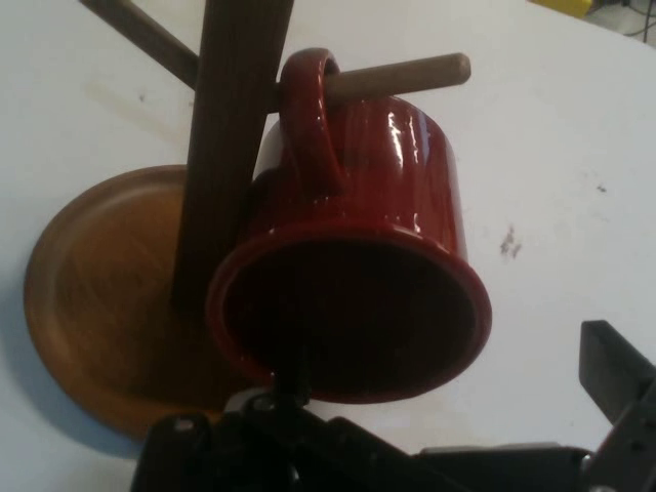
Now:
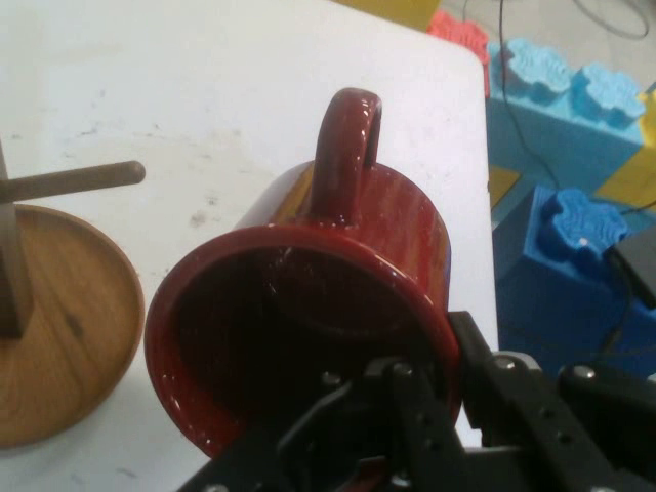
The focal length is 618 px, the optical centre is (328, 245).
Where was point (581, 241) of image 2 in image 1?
out of view
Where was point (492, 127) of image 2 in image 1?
hidden
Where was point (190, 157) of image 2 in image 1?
hidden
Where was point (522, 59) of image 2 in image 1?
out of view
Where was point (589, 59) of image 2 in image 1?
out of view
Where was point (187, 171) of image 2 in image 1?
hidden
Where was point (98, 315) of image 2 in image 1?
hidden
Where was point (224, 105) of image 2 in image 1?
hidden
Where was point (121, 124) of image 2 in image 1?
hidden
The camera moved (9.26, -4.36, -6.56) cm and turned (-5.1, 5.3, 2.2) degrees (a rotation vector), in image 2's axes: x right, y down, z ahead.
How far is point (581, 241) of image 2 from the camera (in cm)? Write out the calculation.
In image 1: out of view, so can't triangulate
Depth by eye ≈ 87.8 cm
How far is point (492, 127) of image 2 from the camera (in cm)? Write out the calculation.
In image 1: hidden, so can't triangulate
Depth by eye ≈ 111.5 cm
